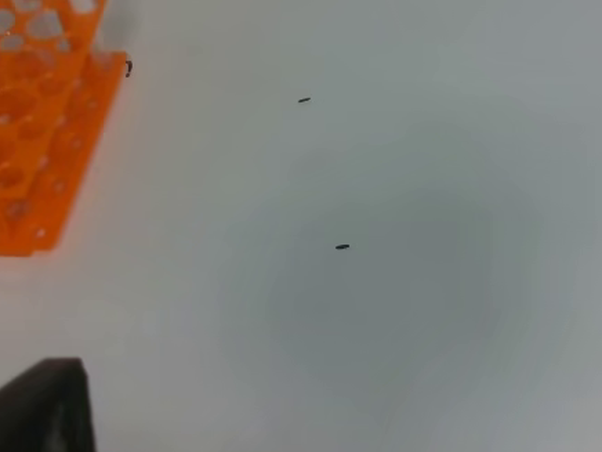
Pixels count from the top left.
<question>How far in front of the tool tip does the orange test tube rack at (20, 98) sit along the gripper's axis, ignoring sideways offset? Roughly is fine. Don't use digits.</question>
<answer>Thirty-eight centimetres.</answer>
